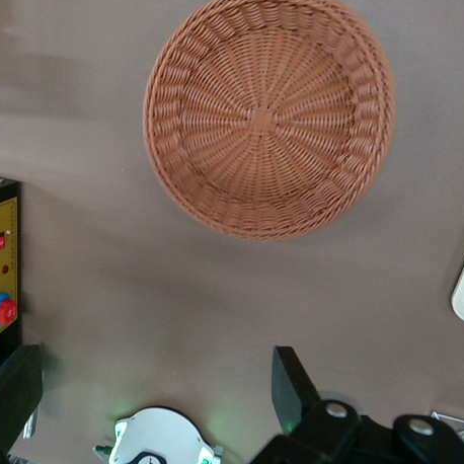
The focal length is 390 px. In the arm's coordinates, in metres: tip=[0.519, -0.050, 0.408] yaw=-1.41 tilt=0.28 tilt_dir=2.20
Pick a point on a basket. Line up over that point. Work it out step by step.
Basket: at (267, 108)
Spot straight below the gripper: (250, 182)
Error right in the image: about 0.020 m
Error up in the image: about 0.096 m
Image right, in the arm's axes = (cos(yaw), sin(yaw)) = (cos(-1.41), sin(-1.41)) = (0.160, -0.987)
Image up, in the arm's axes = (-sin(yaw), cos(yaw)) = (0.987, 0.160)
Move = error right * image right + error up * image up = 0.020 * (0.160, -0.987) + 0.096 * (0.987, 0.160) = (0.098, -0.004) m
New position = tip + move = (0.519, -0.050) + (0.098, -0.004) = (0.617, -0.054) m
Distance to move = sqrt(0.098^2 + (-0.004)^2) = 0.098 m
Already lined up (within 0.02 m)? 0.098 >= 0.02, so no
